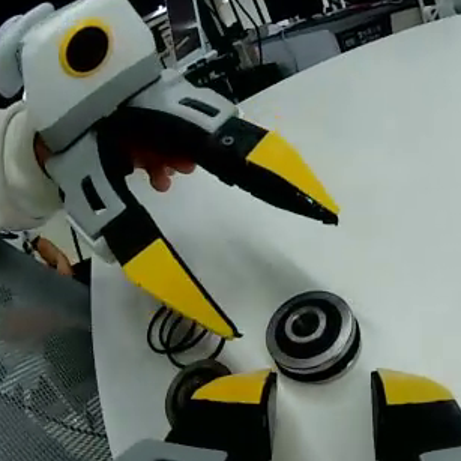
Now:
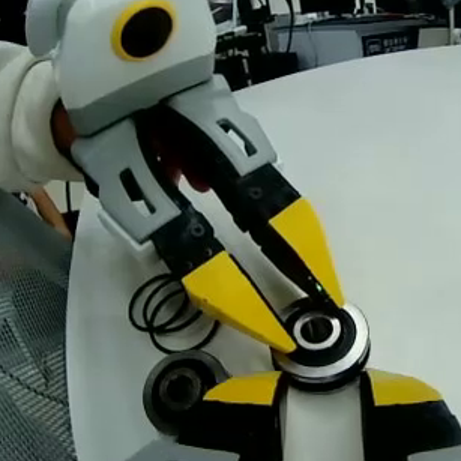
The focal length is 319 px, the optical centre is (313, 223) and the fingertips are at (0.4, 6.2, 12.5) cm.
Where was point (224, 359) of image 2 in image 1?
[231, 364]
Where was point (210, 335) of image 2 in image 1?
[220, 346]
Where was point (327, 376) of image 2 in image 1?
[316, 366]
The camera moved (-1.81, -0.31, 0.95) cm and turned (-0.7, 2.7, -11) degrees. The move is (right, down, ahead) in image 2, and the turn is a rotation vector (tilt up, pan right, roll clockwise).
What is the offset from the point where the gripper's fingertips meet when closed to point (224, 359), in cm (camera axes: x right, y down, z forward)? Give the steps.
Same point in image 1: (231, 364)
Lens distortion: too large to triangulate
Depth ≈ 13.8 cm
Right of the camera ≈ -4.2 cm
Down from the camera ≈ 6.5 cm
From the fingertips = (right, down, depth) - fingertips = (-4.2, 6.5, 13.8) - (0.4, 6.2, 12.5) = (-4.6, 0.3, 1.3) cm
Between the fingers? maybe
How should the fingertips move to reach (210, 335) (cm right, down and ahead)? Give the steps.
Same point in image 1: (220, 346)
Lens distortion: too large to triangulate
Depth ≈ 14.9 cm
Right of the camera ≈ -5.2 cm
Down from the camera ≈ 5.7 cm
From the fingertips = (right, down, depth) - fingertips = (-5.2, 5.7, 14.9) - (0.4, 6.2, 12.5) = (-5.6, -0.5, 2.4) cm
Between the fingers? no
